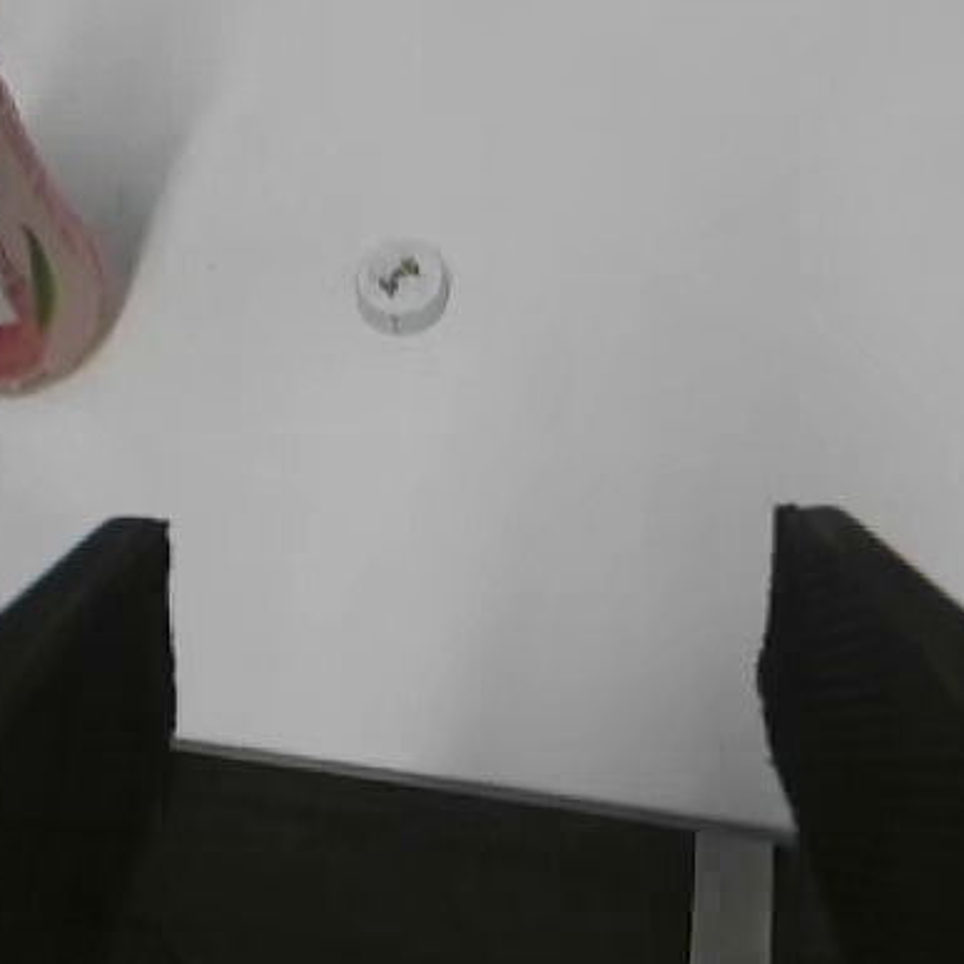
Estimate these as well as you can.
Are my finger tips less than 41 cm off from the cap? yes
